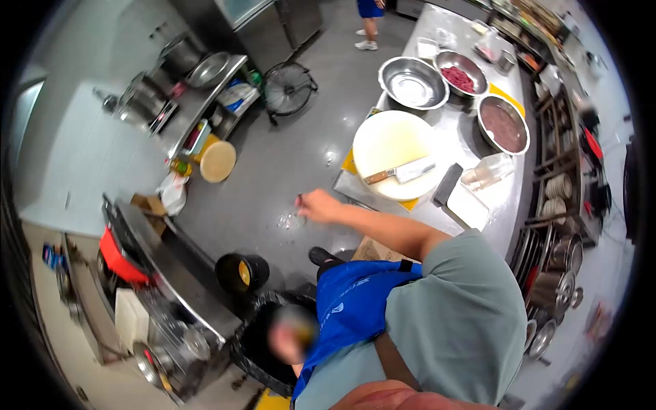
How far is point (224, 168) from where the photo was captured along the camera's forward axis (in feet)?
5.229

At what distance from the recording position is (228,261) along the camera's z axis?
1404mm

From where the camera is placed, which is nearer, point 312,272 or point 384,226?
point 384,226

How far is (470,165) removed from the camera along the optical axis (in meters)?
0.727

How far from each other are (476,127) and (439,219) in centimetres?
51.9

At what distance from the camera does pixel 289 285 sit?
1.500 metres

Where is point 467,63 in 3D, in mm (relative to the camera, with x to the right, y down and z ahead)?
(762, -661, 721)

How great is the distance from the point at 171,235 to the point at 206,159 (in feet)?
2.556

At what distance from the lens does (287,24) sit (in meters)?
1.544

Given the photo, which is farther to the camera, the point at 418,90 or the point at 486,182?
the point at 418,90

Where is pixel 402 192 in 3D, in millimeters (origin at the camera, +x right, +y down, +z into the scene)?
(307, 0, 734)

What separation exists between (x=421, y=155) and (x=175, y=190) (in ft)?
6.700

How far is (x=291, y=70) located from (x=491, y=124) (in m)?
1.503

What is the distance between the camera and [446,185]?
72.7cm

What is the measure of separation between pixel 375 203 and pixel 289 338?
57.0 cm

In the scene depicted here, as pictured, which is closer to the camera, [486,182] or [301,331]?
[301,331]

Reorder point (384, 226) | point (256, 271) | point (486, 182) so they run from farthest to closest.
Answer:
point (256, 271), point (486, 182), point (384, 226)

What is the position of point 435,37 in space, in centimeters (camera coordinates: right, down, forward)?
(69.2, -92.8, 85.6)

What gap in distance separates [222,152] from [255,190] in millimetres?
417

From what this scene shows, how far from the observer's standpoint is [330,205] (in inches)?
19.65

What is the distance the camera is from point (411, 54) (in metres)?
0.894

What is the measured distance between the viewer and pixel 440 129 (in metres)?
0.777

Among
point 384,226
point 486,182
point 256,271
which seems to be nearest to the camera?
point 384,226
